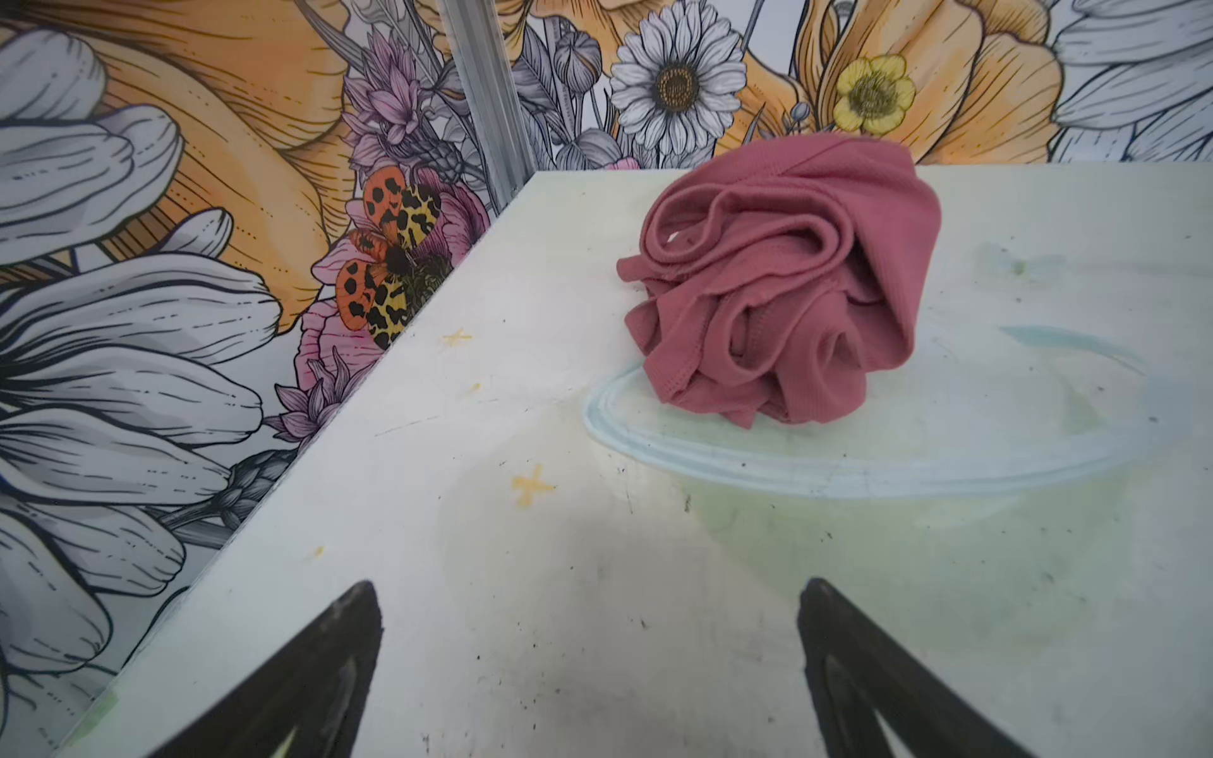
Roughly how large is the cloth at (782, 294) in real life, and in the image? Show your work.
Physical span ≈ 12.6 cm
Edge pixels: (771, 141), (793, 423)
Span in the image = √((793 − 771)² + (423 − 141)²) = 283 px
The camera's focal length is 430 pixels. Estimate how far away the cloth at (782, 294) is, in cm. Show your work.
Distance = focal length × physical span ÷ span in the image = 430 × 12.6 ÷ 283 = 19.1 cm
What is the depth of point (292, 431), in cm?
31.9
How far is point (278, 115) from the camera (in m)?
0.281
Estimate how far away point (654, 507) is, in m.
0.202
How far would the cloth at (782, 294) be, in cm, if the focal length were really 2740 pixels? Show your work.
Distance = focal length × physical span ÷ span in the image = 2740 × 12.6 ÷ 283 = 122.0 cm
